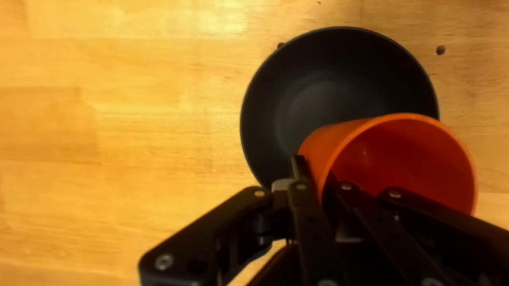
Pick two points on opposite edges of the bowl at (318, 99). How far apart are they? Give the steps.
Physical size ≈ 15.9 cm
Opposite edges: (240, 129), (415, 59)
Apparent size = √((415 - 240)² + (129 - 59)²) = 188 px
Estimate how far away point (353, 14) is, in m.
0.301
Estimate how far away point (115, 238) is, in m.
0.389
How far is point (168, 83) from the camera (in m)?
0.342
